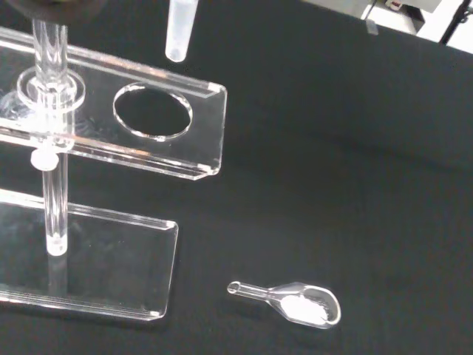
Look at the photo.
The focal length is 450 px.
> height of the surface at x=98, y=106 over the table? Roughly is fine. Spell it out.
nineteen centimetres
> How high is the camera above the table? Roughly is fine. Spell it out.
thirty-seven centimetres
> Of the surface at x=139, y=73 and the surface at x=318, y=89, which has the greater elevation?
the surface at x=139, y=73
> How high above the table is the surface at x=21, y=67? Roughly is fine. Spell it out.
nineteen centimetres
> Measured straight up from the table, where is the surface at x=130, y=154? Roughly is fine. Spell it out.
eighteen centimetres
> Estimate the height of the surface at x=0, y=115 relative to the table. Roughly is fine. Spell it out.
eighteen centimetres
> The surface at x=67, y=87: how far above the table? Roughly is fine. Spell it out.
nineteen centimetres
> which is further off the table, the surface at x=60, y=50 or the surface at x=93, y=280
the surface at x=60, y=50
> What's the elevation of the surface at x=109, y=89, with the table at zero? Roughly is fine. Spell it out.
nineteen centimetres
